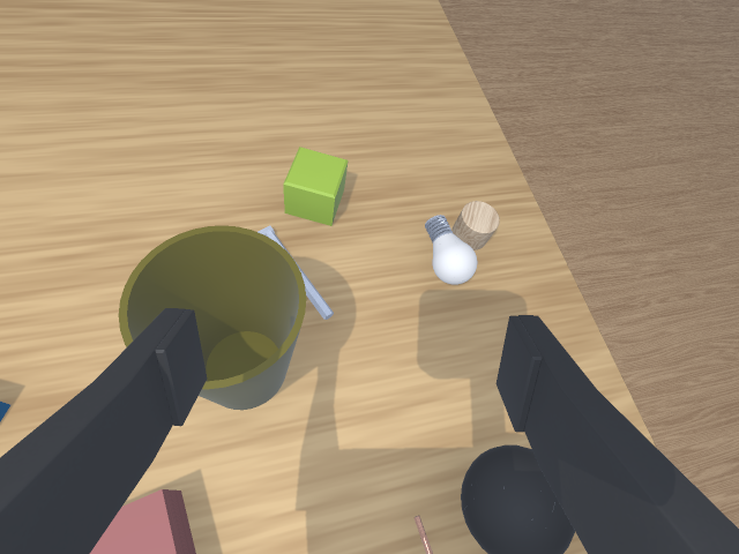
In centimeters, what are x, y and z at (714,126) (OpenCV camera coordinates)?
(159.2, -69.6, 195.8)

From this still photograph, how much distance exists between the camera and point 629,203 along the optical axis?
1.648m

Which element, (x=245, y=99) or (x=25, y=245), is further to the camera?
(x=245, y=99)

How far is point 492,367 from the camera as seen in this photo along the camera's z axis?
285 millimetres

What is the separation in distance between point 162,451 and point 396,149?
28.0cm

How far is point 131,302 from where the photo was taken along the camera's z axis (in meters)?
0.169

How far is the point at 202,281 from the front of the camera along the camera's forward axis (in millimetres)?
211

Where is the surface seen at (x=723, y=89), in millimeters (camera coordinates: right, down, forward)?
(1762, -934, 2110)

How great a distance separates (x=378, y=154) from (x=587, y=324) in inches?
8.35

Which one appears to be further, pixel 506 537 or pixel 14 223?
pixel 14 223

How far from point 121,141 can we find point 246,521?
0.935 feet

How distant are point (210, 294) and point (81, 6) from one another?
0.359 metres

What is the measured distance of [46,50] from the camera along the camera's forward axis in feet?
1.181

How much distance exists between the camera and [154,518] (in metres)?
0.190

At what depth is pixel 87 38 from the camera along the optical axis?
0.373m

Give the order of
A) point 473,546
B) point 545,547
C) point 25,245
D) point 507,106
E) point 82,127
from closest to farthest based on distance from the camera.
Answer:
point 545,547
point 473,546
point 25,245
point 82,127
point 507,106

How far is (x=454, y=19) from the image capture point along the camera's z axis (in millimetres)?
2059
